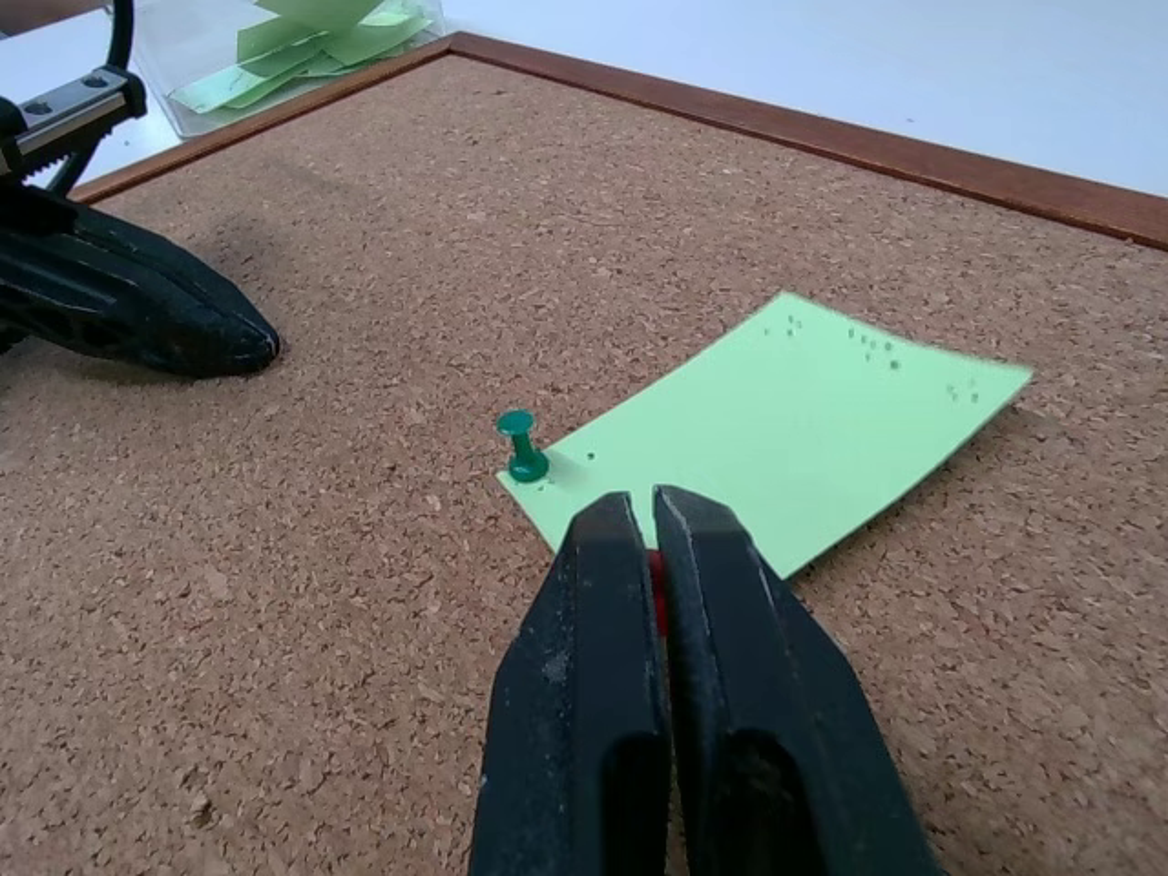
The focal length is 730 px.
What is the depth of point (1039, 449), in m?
0.126
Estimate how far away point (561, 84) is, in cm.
28.3
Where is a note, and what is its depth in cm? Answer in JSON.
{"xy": [805, 420], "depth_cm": 13.6}
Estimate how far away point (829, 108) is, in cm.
25.6
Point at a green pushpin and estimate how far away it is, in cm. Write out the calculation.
Position in the image: (530, 464)
Opposite edges: (510, 410), (532, 480)
Size in pixels = √((532 − 510)² + (480 − 410)²) = 73 px
Physical size ≈ 1.4 cm
Distance = focal length × physical size ÷ size in pixels = 730 × 1.4 ÷ 73 = 14.0 cm
